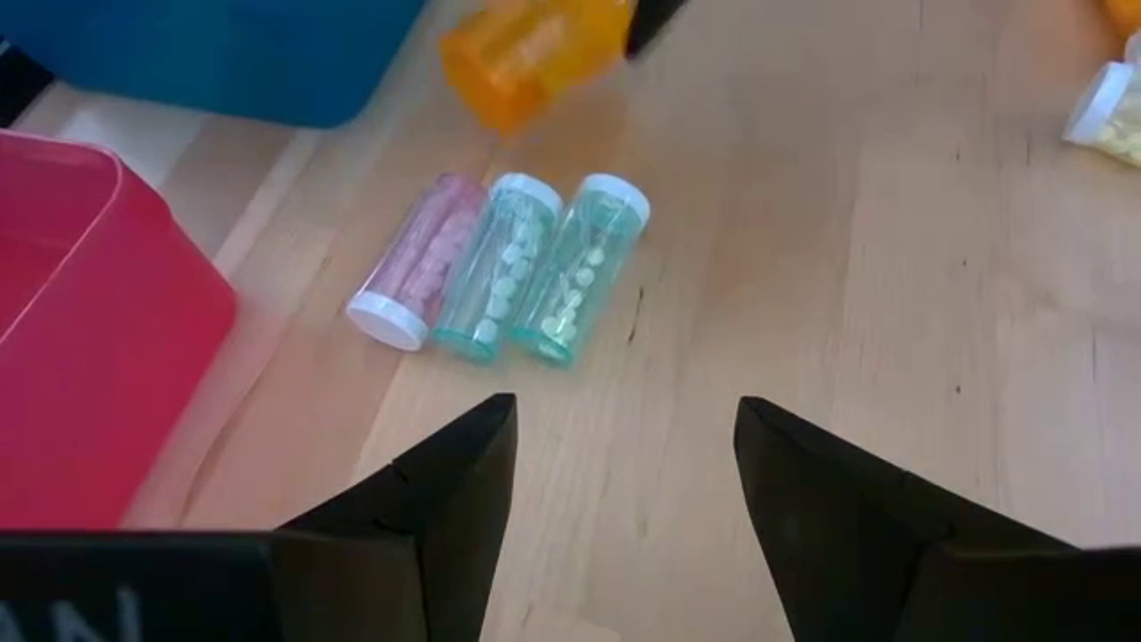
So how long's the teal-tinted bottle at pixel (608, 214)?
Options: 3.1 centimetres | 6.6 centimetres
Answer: 6.6 centimetres
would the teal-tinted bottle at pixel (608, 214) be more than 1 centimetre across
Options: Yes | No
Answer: Yes
